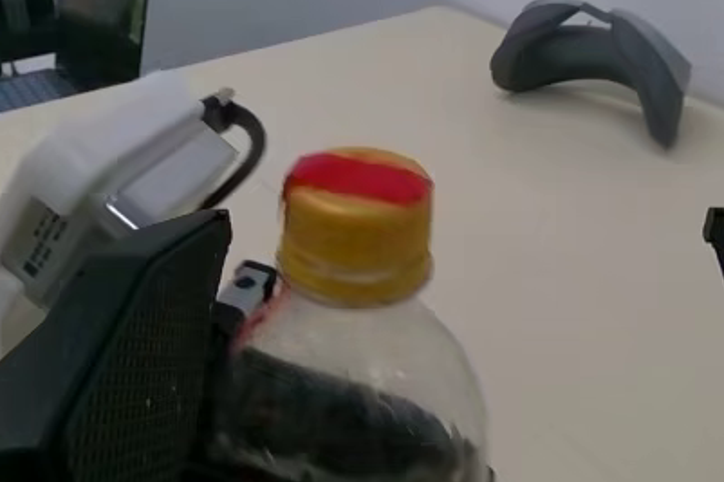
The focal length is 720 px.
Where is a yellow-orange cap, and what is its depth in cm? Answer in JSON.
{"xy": [352, 219], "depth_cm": 12.4}
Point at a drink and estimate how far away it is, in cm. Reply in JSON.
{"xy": [342, 441], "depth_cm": 13.5}
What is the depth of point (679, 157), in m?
0.56
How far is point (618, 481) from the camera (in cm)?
29.8
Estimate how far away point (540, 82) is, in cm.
62.4
